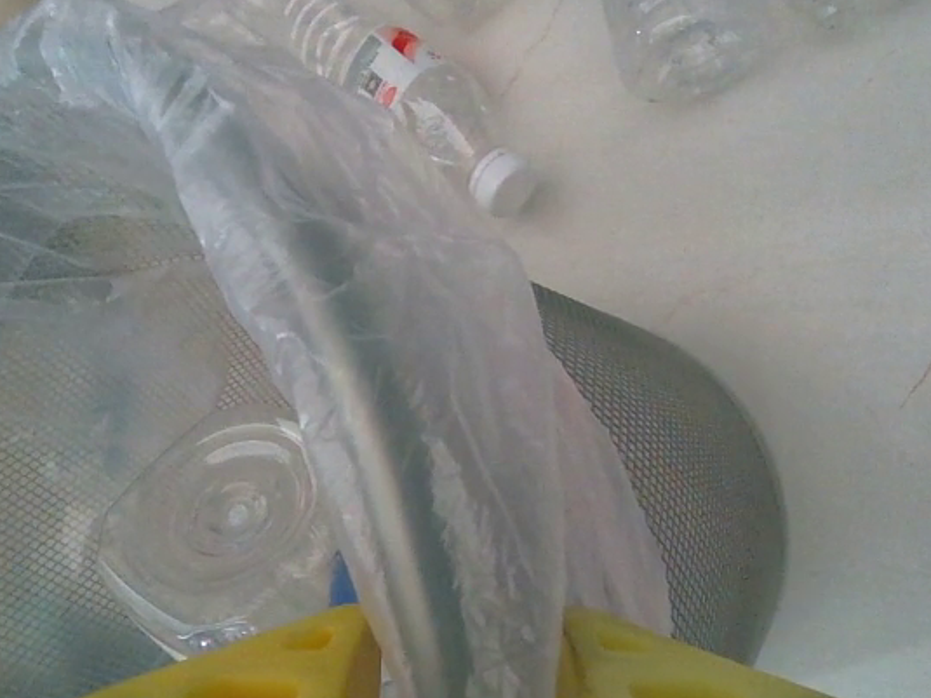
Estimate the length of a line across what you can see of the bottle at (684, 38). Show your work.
Real size ≈ 7.8 cm
Edge pixels: (613, 38), (771, 38)
Size in the image = 771 − 613 = 158 px
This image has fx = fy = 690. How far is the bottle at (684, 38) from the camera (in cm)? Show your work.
Distance from the camera = focal length × real size ÷ size in the image = 690 × 7.8 ÷ 158 = 34.1 cm
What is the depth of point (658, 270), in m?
0.338
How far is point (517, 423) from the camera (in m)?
0.088
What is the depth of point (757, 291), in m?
0.310
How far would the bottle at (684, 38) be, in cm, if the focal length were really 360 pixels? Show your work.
Distance from the camera = focal length × real size ÷ size in the image = 360 × 7.8 ÷ 158 = 17.8 cm
